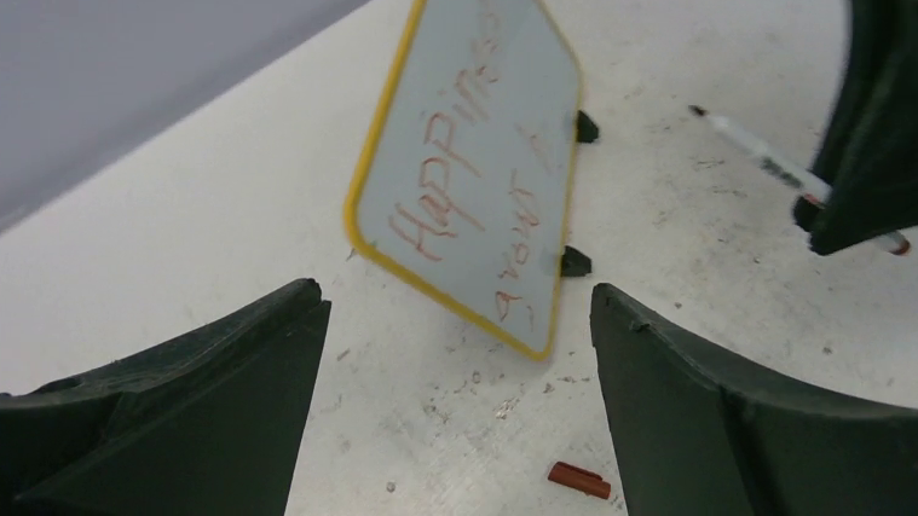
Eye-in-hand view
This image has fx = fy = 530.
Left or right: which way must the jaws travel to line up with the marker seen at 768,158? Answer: right
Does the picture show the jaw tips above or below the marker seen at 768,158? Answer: below
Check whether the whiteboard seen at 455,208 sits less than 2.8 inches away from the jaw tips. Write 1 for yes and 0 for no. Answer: 0
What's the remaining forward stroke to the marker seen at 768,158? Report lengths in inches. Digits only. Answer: 3.4
